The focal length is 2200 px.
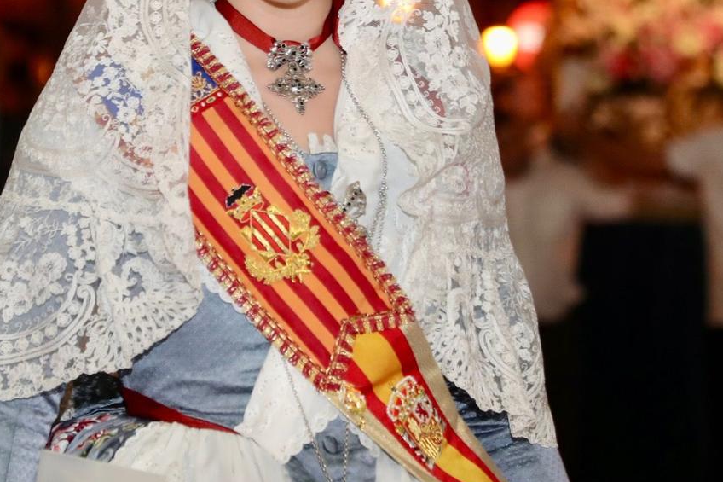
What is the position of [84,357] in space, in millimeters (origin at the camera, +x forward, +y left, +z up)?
(2721, 342, -143)

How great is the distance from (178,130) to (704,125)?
948 cm

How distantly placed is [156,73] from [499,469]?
0.70m

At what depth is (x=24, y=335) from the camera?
273 centimetres

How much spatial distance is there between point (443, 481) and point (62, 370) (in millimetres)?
491

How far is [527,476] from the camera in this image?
296 centimetres

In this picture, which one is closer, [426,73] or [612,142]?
[426,73]

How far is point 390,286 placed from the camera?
9.20ft

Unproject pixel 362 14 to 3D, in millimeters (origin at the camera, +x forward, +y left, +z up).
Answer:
(3026, -2, 311)

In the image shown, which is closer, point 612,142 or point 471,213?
point 471,213

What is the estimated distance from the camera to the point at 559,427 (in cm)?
1022

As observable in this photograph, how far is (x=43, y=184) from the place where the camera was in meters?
2.76

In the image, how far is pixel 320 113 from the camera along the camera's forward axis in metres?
2.93

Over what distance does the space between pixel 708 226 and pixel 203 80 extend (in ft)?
21.8

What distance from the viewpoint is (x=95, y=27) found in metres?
2.87

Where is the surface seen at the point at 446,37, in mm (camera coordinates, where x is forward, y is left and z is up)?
(3048, -118, 281)

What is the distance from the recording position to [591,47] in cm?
1274

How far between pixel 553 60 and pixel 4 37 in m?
13.7

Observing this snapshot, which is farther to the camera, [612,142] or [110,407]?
[612,142]

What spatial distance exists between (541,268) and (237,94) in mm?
7284

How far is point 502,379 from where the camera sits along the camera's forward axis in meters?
2.92
